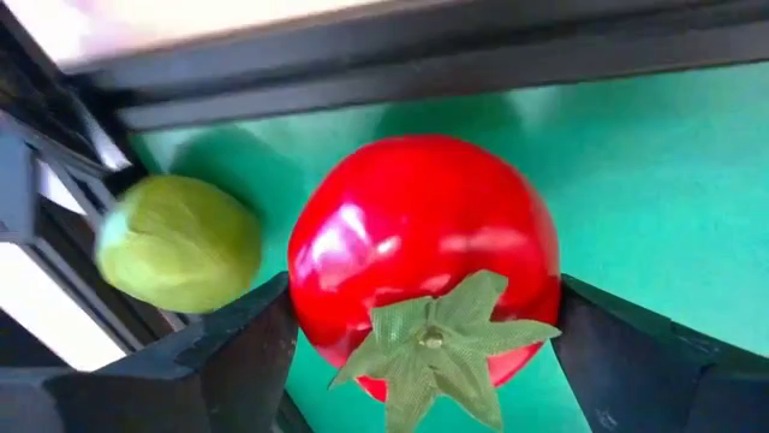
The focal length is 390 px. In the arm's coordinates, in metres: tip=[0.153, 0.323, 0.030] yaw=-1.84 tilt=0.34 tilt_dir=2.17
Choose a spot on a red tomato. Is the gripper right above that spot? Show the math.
Red tomato: at (421, 257)
Spot straight below the gripper: (424, 288)
Gap right in the image ~ 0.001 m
Gap up in the image ~ 0.026 m
Image right, in the arm's axes = (cos(yaw), sin(yaw)) = (cos(-1.84), sin(-1.84)) = (-0.266, -0.964)
Image up, in the arm's axes = (-sin(yaw), cos(yaw)) = (0.964, -0.266)
Move = gap right * image right + gap up * image up = 0.001 * (-0.266, -0.964) + 0.026 * (0.964, -0.266) = (0.025, -0.008) m
Goal = tip + move = (0.153, 0.323) + (0.025, -0.008) = (0.178, 0.315) m
Distance to move = sqrt(0.025**2 + (-0.008)**2) = 0.026 m
Lined up (within 0.02 m)? 0.026 >= 0.02, so no
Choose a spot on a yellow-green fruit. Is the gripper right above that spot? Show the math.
Yellow-green fruit: at (182, 242)
Spot straight below the gripper: (424, 288)
Gap right in the image ~ -0.075 m
Gap up in the image ~ 0.004 m
Image right, in the arm's axes = (cos(yaw), sin(yaw)) = (cos(-1.84), sin(-1.84)) = (-0.266, -0.964)
Image up, in the arm's axes = (-sin(yaw), cos(yaw)) = (0.964, -0.266)
Move = gap right * image right + gap up * image up = -0.075 * (-0.266, -0.964) + 0.004 * (0.964, -0.266) = (0.024, 0.071) m
Goal = tip + move = (0.153, 0.323) + (0.024, 0.071) = (0.177, 0.394) m
Distance to move = sqrt(0.024**2 + 0.071**2) = 0.075 m
Lined up (within 0.02 m)? 0.075 >= 0.02, so no
